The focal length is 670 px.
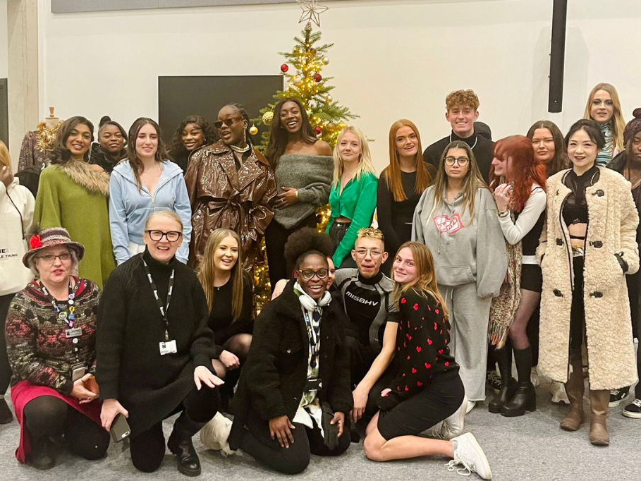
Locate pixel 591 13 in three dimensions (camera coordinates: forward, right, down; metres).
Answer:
(6.66, 2.68, -2.24)

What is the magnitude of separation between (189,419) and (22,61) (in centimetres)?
618

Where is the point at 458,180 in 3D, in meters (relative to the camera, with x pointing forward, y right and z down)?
(4.18, 0.86, -0.37)

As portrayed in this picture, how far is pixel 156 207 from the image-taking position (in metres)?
4.22

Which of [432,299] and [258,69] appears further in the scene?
[258,69]

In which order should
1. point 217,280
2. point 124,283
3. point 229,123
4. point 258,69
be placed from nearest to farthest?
point 124,283 → point 217,280 → point 229,123 → point 258,69

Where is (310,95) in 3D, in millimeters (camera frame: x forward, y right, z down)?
(5840, -86, -1258)

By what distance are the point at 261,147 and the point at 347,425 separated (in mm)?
2849

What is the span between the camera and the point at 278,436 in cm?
334

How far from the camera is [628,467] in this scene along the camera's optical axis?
3.49 metres

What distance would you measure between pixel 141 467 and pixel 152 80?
5421 mm

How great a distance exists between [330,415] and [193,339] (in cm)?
81

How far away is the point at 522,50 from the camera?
6814 mm

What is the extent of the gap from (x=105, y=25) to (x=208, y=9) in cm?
130

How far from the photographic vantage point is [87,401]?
3.34 metres

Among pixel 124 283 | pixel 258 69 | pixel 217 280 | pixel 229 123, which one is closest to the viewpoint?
pixel 124 283

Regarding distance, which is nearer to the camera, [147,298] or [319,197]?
[147,298]

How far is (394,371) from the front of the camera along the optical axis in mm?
3738

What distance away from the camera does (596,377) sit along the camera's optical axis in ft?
12.7

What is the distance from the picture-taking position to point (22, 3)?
7917 millimetres

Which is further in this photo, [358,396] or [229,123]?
[229,123]

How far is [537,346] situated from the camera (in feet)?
15.0

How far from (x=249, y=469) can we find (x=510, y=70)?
5062 mm
